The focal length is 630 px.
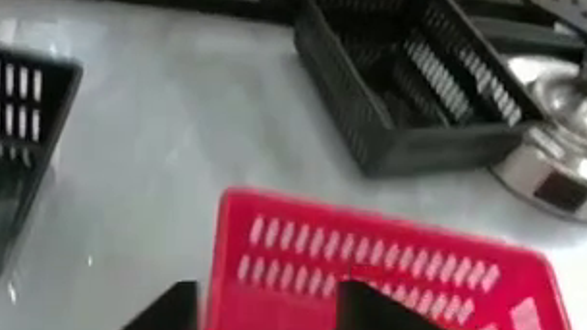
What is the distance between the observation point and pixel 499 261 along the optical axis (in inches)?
11.76

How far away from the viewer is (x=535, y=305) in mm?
290

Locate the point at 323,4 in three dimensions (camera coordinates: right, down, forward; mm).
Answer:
(19, -111, 452)

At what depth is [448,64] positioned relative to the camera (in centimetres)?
44.2

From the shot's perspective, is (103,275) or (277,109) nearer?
(103,275)

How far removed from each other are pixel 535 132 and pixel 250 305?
213 millimetres

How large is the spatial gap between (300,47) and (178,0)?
92 millimetres

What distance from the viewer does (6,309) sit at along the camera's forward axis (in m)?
0.258

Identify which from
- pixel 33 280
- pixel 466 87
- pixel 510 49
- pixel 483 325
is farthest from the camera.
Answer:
pixel 510 49

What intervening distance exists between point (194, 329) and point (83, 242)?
0.225m

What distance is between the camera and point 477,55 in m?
0.423

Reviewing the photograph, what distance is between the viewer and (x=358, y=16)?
18.28 inches

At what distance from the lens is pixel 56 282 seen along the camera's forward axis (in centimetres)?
27.5

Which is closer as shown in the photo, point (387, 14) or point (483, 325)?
point (483, 325)

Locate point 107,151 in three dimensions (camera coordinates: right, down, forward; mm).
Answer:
(-102, -8, 338)

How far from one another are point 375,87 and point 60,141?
21.7cm

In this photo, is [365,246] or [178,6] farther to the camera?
[178,6]

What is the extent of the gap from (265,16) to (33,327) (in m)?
0.290

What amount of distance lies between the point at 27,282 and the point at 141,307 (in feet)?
0.172

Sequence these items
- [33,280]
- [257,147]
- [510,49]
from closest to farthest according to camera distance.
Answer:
1. [33,280]
2. [257,147]
3. [510,49]

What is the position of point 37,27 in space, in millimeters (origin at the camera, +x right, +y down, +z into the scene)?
(-164, -88, 395)

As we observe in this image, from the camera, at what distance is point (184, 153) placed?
0.354 metres

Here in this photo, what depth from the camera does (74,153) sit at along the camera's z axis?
0.331 m
